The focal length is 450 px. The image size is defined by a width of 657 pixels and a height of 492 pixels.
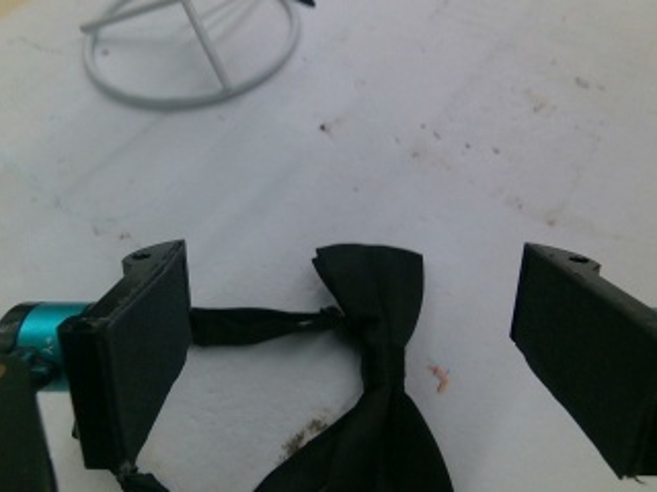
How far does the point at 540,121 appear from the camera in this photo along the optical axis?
238mm

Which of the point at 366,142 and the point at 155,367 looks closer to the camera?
the point at 155,367

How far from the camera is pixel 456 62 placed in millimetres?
262

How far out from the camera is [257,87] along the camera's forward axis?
25.5 centimetres

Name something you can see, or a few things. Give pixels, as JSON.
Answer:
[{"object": "bow tie", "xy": [376, 378]}]

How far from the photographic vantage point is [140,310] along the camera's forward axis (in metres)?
0.074

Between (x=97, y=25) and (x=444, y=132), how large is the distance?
22.6cm

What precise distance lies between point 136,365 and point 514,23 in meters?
0.299

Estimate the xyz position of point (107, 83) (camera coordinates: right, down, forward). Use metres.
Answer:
(-0.129, -0.095, 0.253)

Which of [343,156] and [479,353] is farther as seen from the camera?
[343,156]

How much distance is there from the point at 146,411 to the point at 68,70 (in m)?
0.268

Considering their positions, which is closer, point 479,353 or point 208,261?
point 479,353

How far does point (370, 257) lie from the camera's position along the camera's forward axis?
0.183 meters

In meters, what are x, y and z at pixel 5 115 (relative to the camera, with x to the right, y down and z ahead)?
(-0.187, -0.075, 0.247)

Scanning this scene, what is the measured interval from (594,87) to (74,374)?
282 millimetres

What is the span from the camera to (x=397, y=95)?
0.249 meters

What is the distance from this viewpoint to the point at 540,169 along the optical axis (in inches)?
8.75

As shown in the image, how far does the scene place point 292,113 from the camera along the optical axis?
24.4cm
